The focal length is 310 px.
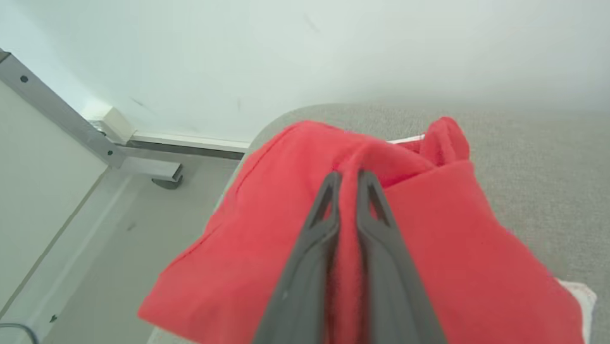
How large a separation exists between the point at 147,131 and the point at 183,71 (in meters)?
0.269

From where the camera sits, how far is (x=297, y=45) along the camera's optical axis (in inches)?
18.55

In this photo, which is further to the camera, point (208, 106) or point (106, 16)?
point (208, 106)

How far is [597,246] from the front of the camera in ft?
0.574

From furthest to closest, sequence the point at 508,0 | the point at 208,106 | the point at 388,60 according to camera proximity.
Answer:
the point at 208,106 → the point at 388,60 → the point at 508,0

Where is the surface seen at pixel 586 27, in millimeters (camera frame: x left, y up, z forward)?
(-345, 179, 324)

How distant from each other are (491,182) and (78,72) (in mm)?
775

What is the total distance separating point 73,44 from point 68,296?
51.3cm

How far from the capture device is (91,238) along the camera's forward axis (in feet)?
2.509

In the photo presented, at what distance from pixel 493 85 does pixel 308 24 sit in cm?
28.8

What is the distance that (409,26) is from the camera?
39.6 cm

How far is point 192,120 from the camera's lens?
2.292 feet

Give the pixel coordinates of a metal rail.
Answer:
(52, 108)

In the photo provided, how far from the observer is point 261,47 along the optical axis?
1.613 feet

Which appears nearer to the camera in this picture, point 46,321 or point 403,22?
point 403,22

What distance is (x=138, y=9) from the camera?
49.6 cm

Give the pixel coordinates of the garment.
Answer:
(445,248)

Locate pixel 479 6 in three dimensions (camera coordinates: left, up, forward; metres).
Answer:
(-0.214, 0.206, 0.348)

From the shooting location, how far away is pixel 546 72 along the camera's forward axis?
384mm
